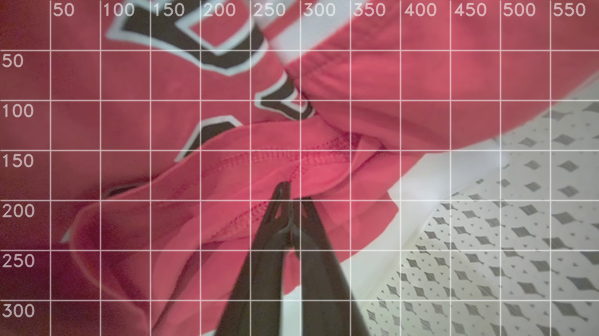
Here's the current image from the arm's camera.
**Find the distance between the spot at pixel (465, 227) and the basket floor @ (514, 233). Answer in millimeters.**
28 millimetres

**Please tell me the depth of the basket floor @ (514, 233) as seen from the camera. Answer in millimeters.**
120 millimetres

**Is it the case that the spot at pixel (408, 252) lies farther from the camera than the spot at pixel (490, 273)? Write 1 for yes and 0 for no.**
1

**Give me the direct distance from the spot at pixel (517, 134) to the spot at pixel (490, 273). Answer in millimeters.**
79 millimetres

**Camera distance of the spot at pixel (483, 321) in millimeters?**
114 millimetres

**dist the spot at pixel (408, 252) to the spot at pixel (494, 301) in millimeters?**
60 millimetres

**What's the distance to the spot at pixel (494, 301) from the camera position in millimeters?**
114 millimetres

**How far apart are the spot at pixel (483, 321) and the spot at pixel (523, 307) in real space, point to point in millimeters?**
22 millimetres

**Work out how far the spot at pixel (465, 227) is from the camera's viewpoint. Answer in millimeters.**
146 millimetres

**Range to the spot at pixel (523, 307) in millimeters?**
102 millimetres

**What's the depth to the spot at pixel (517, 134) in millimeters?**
121 millimetres

